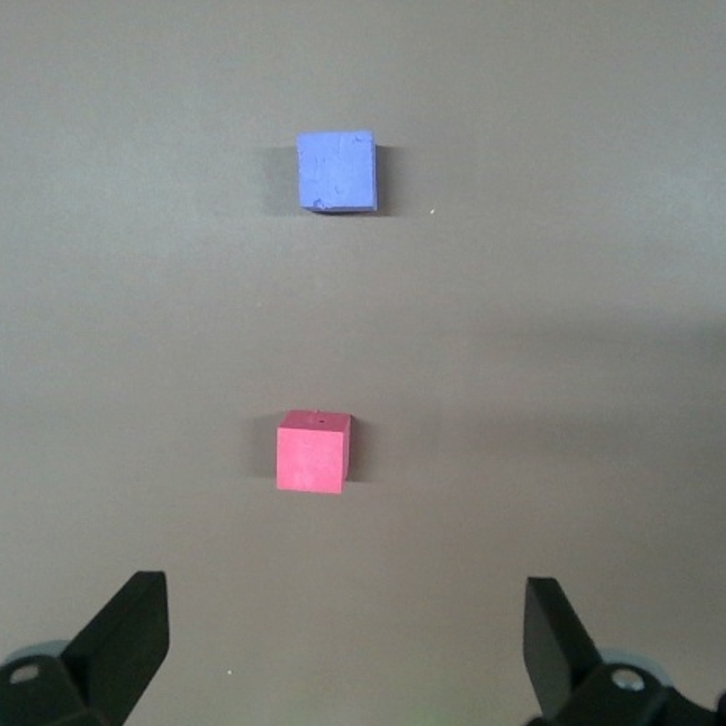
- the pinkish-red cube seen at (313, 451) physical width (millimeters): 67
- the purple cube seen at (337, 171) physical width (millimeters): 66
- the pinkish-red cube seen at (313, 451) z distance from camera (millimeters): 545
